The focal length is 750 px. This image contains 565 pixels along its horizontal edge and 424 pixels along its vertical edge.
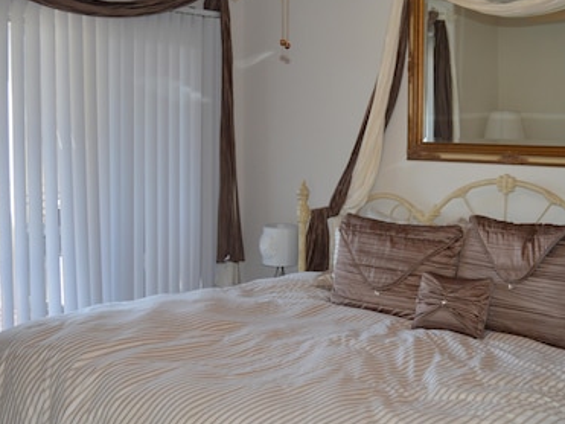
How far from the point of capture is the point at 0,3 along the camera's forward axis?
383 centimetres

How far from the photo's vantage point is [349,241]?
3.55 metres

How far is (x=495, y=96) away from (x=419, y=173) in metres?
0.60

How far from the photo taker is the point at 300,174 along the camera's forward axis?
4.76 metres

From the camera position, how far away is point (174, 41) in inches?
181

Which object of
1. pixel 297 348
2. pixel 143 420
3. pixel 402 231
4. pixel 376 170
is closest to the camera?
pixel 143 420

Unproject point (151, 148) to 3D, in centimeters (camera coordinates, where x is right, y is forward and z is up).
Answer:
(-80, 453, 38)

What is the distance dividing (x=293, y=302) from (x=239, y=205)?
1.79 m

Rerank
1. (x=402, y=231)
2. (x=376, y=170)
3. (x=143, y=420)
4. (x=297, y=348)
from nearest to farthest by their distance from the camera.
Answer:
1. (x=143, y=420)
2. (x=297, y=348)
3. (x=402, y=231)
4. (x=376, y=170)

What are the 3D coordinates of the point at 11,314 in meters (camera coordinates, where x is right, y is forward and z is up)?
(-1.43, 3.93, -0.54)

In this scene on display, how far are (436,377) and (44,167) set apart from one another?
100 inches

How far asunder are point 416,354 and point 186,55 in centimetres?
271

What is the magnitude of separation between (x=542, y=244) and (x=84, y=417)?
73.2 inches

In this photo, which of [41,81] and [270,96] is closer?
[41,81]

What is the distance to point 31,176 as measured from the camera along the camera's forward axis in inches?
157

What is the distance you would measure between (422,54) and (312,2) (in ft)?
2.87

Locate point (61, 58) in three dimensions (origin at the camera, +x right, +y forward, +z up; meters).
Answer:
(-1.22, 4.10, 0.84)

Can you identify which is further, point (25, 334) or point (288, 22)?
point (288, 22)

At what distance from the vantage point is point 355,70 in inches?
173

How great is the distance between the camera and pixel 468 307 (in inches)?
118

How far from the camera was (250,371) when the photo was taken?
2453mm

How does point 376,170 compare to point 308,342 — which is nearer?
point 308,342

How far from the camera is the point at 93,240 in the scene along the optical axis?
427 cm
